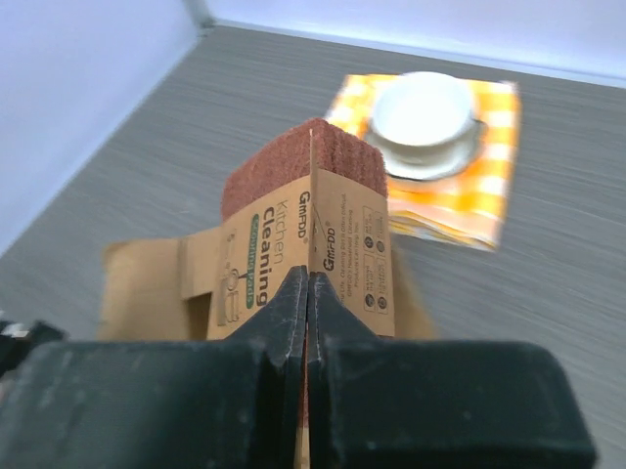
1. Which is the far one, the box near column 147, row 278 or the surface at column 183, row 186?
The surface at column 183, row 186, I'd say.
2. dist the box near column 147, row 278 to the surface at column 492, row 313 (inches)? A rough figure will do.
Around 13 in.
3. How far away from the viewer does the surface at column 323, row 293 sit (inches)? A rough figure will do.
Maybe 4 in.
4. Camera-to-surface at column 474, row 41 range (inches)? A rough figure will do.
It's roughly 22 in from the lens.
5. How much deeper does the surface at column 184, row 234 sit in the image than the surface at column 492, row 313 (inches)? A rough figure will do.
By about 5 in.
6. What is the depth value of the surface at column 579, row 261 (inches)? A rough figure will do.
15 in.
